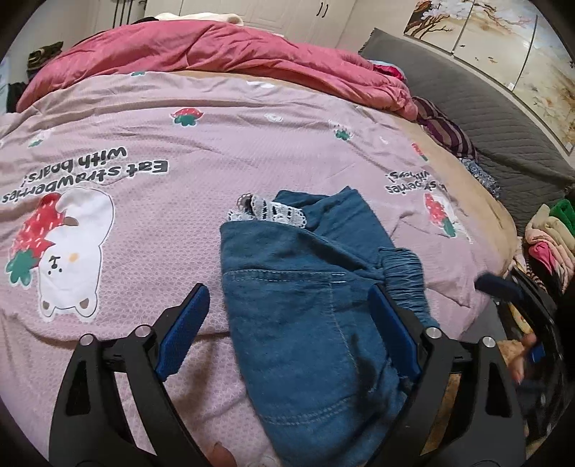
the depth at the spot at pixel <279, 133>? Answer: 342 mm
the depth at the spot at pixel <435, 333>? Answer: 64 mm
the depth at the spot at pixel <103, 201>? Answer: 171 mm
the depth at the spot at pixel <340, 137>? Answer: 409 mm
the depth at the spot at pixel <256, 99>? Answer: 398 mm
the depth at the spot at pixel <376, 226>? Answer: 231 mm
